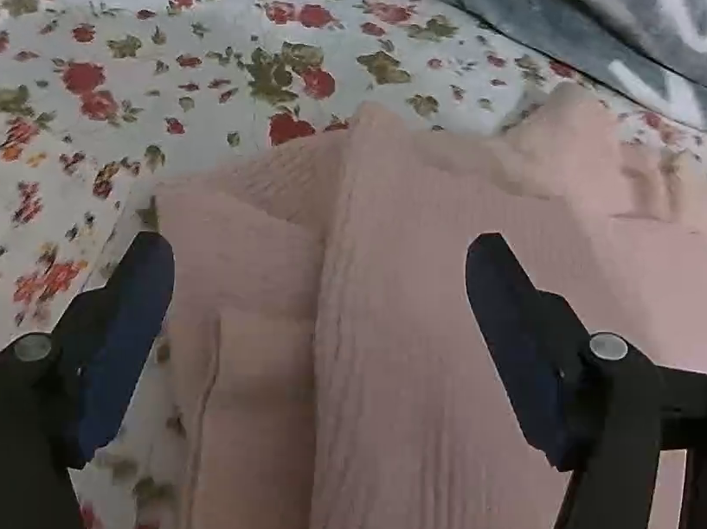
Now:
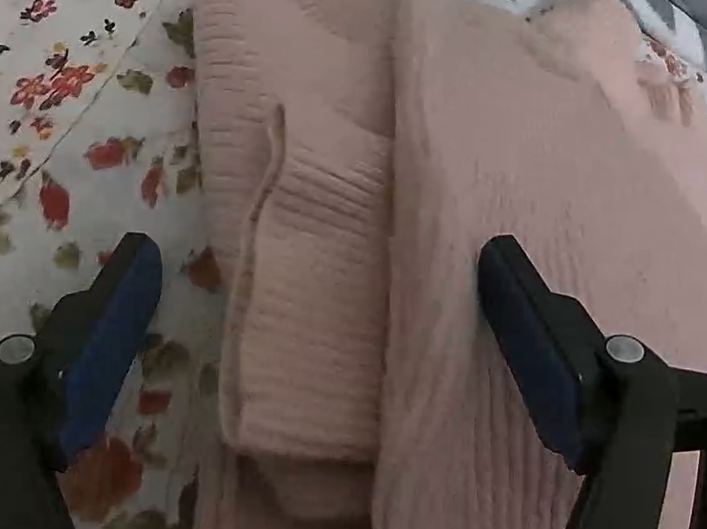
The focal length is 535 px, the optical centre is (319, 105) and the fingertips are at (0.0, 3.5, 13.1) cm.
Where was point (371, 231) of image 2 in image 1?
[301, 415]
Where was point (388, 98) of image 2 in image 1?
[317, 283]
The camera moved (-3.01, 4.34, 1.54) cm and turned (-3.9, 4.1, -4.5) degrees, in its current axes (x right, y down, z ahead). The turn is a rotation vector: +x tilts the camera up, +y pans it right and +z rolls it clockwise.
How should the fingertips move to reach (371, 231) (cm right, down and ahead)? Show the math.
In image 1: (301, 415)
Lens distortion: too large to triangulate
Depth ≈ 10.7 cm
Right of the camera = (x - centre x) * depth / focal length = (371 - 319) * 10.7 / 535 = 1.0 cm
Down from the camera = (y - centre y) * depth / focal length = (231 - 105) * 10.7 / 535 = 2.5 cm
From the fingertips = (right, down, depth) - fingertips = (1.0, 2.5, 10.7) - (0.0, 3.5, 13.1) = (1.0, -1.0, -2.4) cm
Would the fingertips close on that exact spot? maybe
